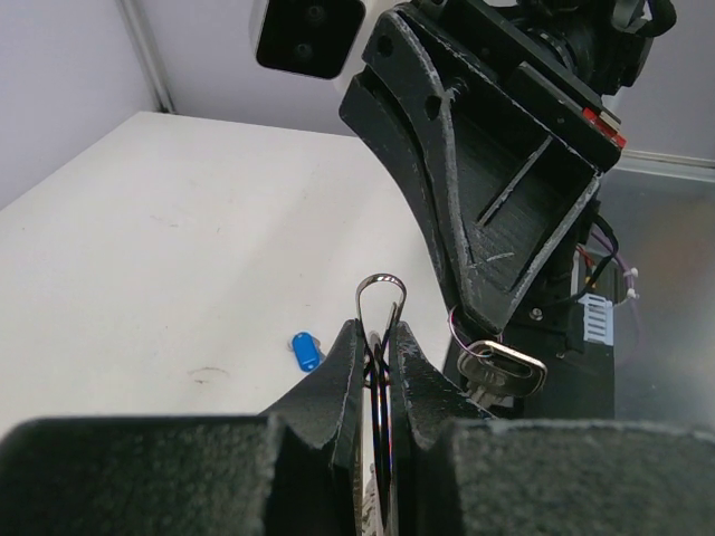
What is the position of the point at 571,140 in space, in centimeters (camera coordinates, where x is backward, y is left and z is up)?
(-17.5, -7.9, 4.7)

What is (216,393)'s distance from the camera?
19.27 inches

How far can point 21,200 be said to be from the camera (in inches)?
29.69

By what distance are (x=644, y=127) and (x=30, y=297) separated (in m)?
0.854

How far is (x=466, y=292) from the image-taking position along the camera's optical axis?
5.58 inches

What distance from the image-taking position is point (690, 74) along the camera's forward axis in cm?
62.3

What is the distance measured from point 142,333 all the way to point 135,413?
10.1 centimetres

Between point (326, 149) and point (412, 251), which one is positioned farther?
point (326, 149)

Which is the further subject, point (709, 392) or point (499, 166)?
point (709, 392)

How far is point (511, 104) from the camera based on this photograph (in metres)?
0.176

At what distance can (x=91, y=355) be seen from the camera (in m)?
0.533

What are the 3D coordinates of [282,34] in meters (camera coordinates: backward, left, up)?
(-0.212, 0.032, 0.101)

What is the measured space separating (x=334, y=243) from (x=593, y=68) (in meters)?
0.424

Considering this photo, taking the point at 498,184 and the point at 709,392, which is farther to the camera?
the point at 709,392

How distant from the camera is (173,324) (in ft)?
1.830

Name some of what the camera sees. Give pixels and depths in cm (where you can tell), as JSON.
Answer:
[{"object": "keyring", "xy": [381, 293]}, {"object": "small silver key", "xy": [501, 374], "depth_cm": 14.0}, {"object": "blue-capped key", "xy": [304, 352], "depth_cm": 51.0}]

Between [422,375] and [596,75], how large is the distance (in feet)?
0.764

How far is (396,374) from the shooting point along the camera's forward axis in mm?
99
